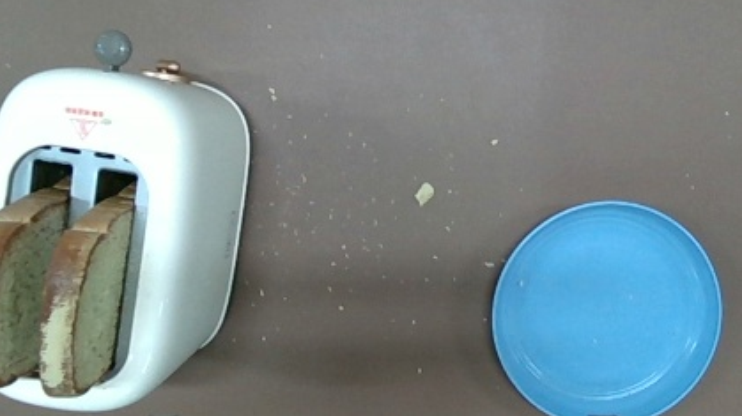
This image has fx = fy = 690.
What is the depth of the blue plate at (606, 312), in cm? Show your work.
Physical span ≈ 19.8 cm
Edges: (491, 313), (721, 313)
Span in pixels = 721 − 491 = 230 px
Depth = focal length × physical span / span in pixels = 690 × 19.8 / 230 = 59.4 cm
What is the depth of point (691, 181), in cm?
60.1
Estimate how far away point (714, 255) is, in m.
0.61
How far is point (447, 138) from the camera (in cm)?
59.3
